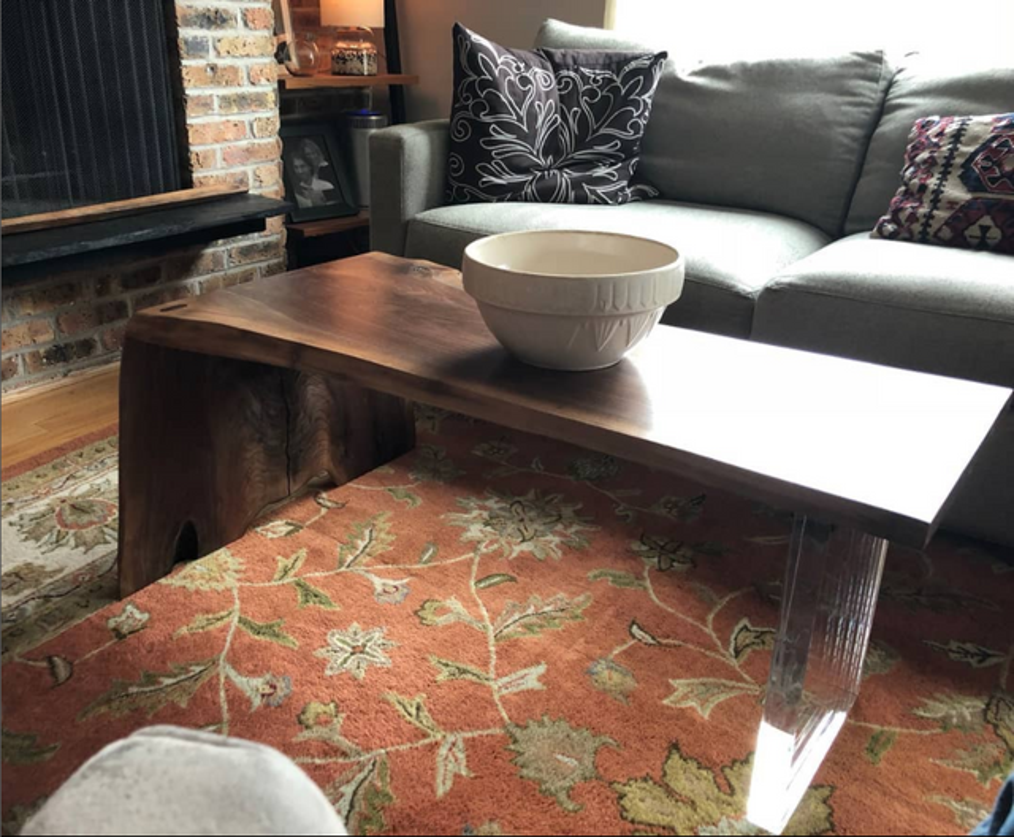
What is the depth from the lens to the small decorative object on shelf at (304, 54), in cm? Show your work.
Edges: (302, 37), (303, 75)
True size parallel to the image plane ≈ 12.7 cm
Apparent size = √((303 - 302)² + (75 - 37)²) = 38 px
Focal length ≈ 910 px
Distance = focal length · true size / apparent size = 910 · 12.7 / 38 = 304.1 cm
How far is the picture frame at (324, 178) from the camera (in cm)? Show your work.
Edges: (311, 121), (311, 222)
True size parallel to the image plane ≈ 34.3 cm
Apparent size = 222 - 121 = 101 px
Distance = focal length · true size / apparent size = 910 · 34.3 / 101 = 309.0 cm
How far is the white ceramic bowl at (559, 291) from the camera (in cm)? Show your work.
Edges: (462, 283), (684, 283)
True size parallel to the image plane ≈ 27.5 cm
Apparent size = 684 - 462 = 222 px
Distance = focal length · true size / apparent size = 910 · 27.5 / 222 = 112.7 cm
